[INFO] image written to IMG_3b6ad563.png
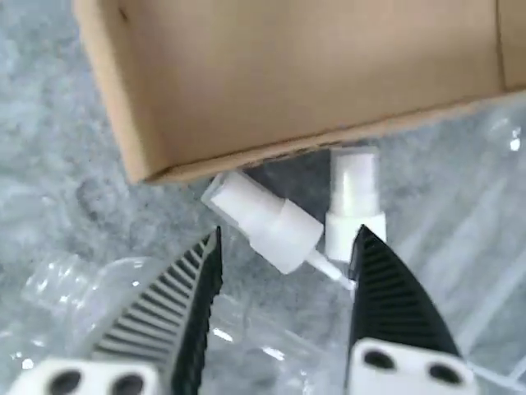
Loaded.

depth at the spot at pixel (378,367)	7.7 centimeters
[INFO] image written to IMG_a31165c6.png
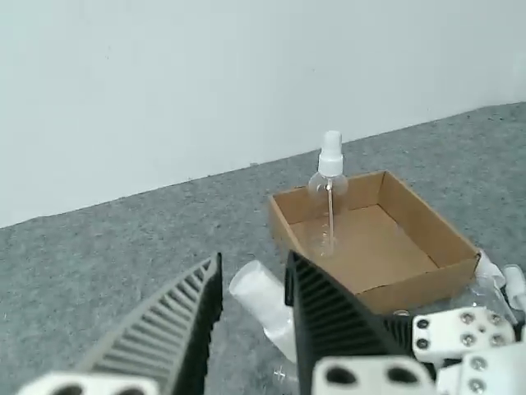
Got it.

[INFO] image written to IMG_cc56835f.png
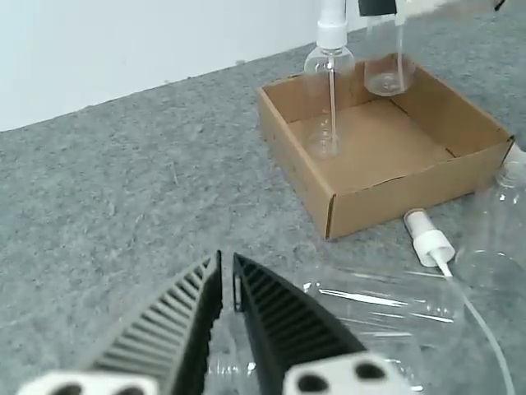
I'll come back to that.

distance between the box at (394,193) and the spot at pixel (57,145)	43.6 centimeters
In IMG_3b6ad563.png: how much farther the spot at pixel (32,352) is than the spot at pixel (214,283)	2.2 centimeters
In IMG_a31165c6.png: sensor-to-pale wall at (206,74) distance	50.9 centimeters
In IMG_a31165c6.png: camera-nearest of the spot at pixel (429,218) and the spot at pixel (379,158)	The spot at pixel (429,218)
